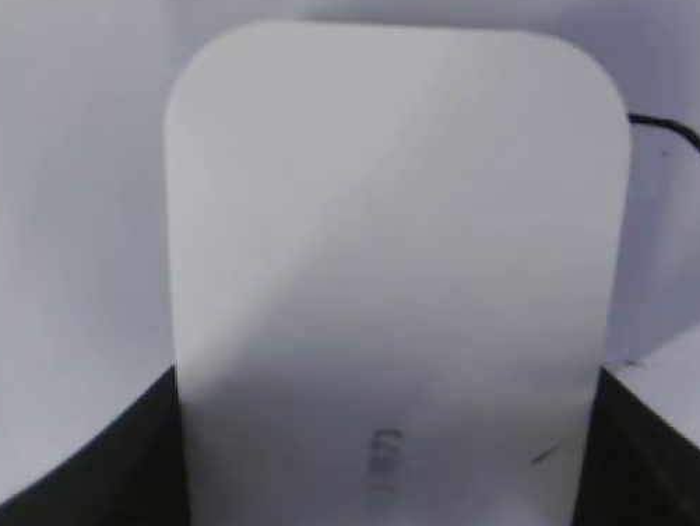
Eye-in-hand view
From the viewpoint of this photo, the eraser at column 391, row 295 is 9.5cm away.
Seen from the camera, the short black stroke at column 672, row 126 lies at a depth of 11.3cm.
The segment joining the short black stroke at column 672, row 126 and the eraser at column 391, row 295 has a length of 5.9cm.
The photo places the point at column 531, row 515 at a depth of 10.5cm.
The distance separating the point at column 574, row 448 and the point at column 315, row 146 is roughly 5.8cm.
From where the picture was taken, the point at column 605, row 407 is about 9.5cm away.
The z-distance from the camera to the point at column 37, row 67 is 12.4cm.
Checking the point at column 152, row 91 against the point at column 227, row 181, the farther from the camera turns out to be the point at column 152, row 91.
